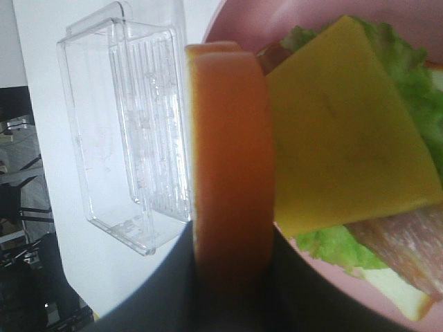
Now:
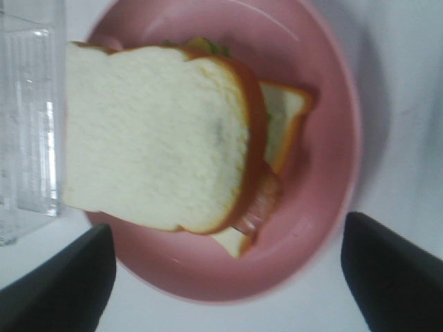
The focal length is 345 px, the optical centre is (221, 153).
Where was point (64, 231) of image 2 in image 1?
hidden
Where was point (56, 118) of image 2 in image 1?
[182, 127]
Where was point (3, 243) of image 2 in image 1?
[144, 253]
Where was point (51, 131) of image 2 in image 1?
[179, 139]
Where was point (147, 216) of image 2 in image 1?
hidden
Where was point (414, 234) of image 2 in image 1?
out of view
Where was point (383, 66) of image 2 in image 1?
out of view
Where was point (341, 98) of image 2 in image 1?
out of view
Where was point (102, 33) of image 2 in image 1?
[220, 30]
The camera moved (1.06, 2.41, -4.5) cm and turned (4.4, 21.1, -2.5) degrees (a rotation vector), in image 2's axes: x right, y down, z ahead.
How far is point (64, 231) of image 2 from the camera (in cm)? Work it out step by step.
Same point in image 1: hidden, so can't triangulate
Depth: about 32.1 cm
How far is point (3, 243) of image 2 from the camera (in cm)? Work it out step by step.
Same point in image 1: (144, 253)
Lens distortion: small
Without the rotation = (144, 253) rotated by (-4.4, -21.1, 2.5) degrees = (-20, 296)
Disparity in y = 296 - 243 = 53 px
Pixels from centre = 296 - 153 = 143 px
Depth = (focal length * move down - pixels from centre * move ahead) / disparity = (345 * 2.41 - 143 * (-4.5)) / 53 = (831.45 - (-643.5)) / 53 = 1474.95 / 53 = 27.8 cm
